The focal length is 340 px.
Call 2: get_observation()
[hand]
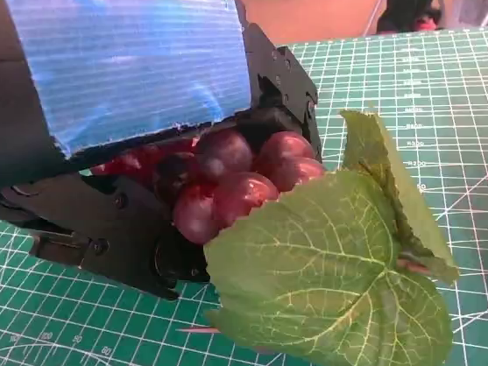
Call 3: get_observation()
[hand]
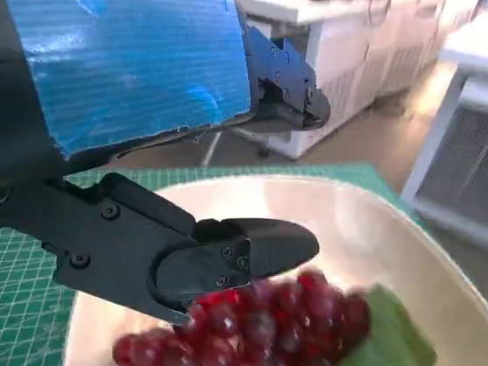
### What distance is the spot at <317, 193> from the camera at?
30.6 cm.

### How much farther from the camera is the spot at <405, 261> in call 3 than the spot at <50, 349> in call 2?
11.1 cm.

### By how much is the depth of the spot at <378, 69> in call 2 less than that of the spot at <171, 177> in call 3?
14.0 cm.

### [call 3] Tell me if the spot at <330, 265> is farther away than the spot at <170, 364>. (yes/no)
Yes.

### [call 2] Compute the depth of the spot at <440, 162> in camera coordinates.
18.4 cm.

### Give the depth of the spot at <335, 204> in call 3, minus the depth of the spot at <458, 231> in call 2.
15.2 cm.

